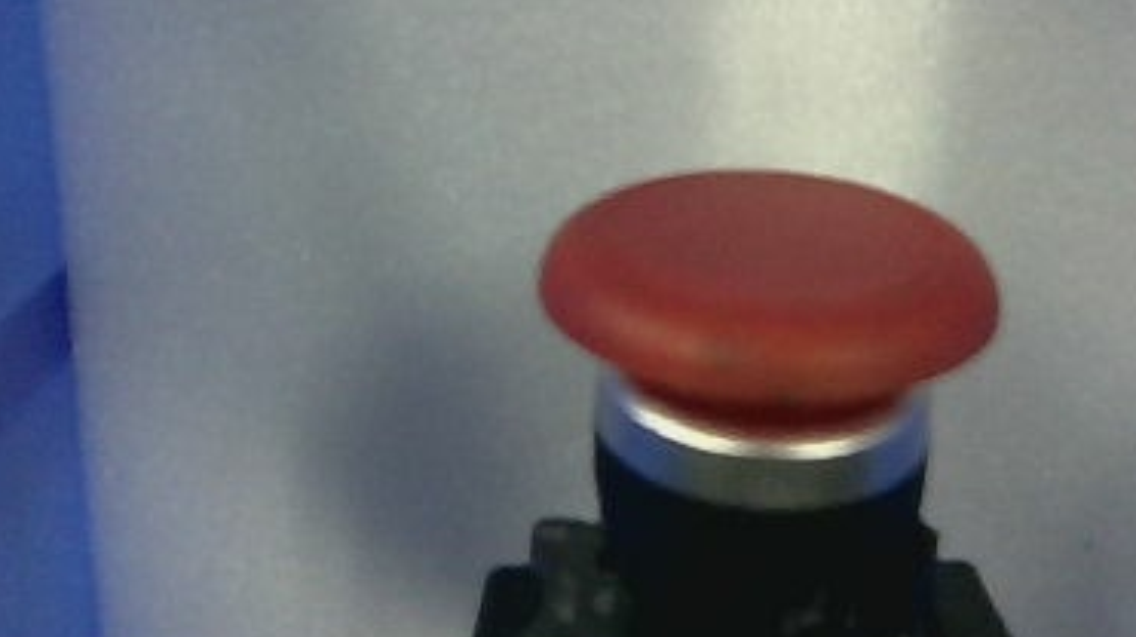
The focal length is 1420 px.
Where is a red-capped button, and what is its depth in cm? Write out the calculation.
Pixel: (763, 304)
Edges: (543, 301), (996, 301)
Apparent span = 996 − 543 = 453 px
Physical span ≈ 4.2 cm
Depth = focal length × physical span ÷ apparent span = 1420 × 4.2 ÷ 453 = 13.2 cm
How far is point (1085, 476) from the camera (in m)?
0.167
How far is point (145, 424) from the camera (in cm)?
17.0
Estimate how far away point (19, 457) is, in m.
0.155
